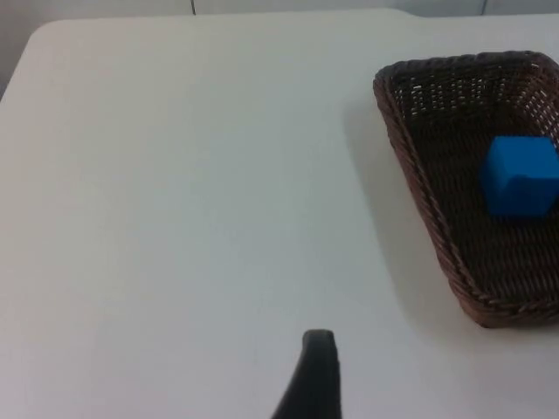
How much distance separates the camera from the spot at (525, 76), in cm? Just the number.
55.6

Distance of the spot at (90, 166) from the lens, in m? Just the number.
0.557

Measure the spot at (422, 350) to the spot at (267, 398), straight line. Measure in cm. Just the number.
12.6

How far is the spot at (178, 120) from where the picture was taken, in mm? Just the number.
601

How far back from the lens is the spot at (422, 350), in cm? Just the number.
42.2

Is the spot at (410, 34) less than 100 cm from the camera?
yep

